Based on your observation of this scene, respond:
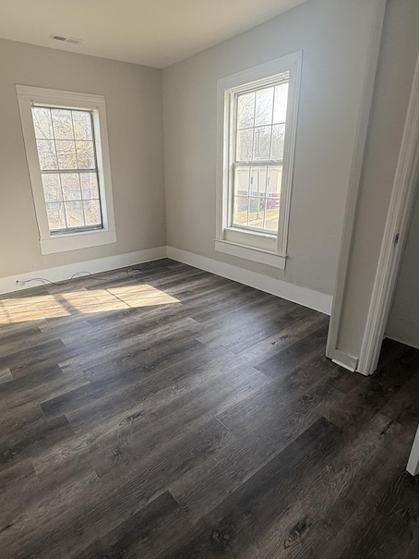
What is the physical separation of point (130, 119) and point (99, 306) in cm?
262

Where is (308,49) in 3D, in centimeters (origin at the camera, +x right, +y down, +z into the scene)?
(85, -200, 277)

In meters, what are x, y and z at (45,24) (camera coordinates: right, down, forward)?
(-1.54, -2.39, 2.76)

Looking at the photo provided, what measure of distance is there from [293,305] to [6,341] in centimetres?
275

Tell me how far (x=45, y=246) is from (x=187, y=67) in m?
2.91

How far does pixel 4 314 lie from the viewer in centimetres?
307

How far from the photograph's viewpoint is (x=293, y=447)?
169cm

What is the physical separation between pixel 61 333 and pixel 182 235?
8.17ft

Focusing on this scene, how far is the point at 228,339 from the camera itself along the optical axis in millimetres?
2688

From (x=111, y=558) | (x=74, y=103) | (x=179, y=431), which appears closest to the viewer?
(x=111, y=558)

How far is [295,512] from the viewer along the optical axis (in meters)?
1.38

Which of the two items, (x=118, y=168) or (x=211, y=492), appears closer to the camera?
(x=211, y=492)

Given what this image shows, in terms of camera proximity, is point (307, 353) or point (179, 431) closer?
point (179, 431)

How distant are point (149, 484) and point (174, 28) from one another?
377 cm

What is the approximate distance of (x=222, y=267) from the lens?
4.19 m

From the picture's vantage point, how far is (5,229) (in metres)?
3.45

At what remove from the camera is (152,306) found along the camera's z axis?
3.31 meters

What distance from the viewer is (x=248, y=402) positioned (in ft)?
6.53

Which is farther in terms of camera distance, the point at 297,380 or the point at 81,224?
the point at 81,224

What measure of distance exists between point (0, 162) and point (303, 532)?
4.07 m

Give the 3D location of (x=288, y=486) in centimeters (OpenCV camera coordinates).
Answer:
(35, 95, 149)

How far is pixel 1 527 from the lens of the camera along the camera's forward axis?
4.07ft

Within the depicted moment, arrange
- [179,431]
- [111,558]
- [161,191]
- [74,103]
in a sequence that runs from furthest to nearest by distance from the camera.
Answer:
[161,191], [74,103], [179,431], [111,558]
